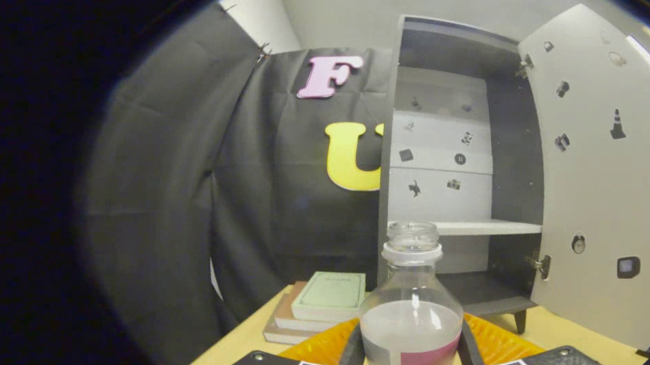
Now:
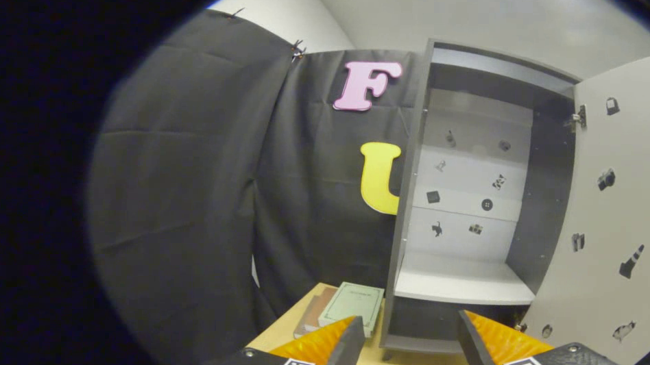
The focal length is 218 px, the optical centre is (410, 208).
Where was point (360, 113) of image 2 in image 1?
[324, 99]
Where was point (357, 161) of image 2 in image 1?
[322, 142]
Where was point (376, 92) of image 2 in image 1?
[339, 81]
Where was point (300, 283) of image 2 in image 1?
[266, 286]
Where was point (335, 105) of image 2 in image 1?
[299, 94]
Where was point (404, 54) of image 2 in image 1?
[363, 50]
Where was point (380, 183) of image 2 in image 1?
[347, 159]
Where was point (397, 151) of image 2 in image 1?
[362, 129]
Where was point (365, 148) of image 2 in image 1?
[330, 129]
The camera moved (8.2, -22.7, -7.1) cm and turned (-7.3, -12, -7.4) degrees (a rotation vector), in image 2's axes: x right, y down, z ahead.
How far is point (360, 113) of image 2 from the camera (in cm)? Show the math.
Match in image 1: (324, 99)
Lens distortion: too large to triangulate
Depth: about 89.0 cm
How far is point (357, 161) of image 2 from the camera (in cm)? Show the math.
Match in image 1: (322, 142)
Lens distortion: too large to triangulate
Depth: about 90.2 cm
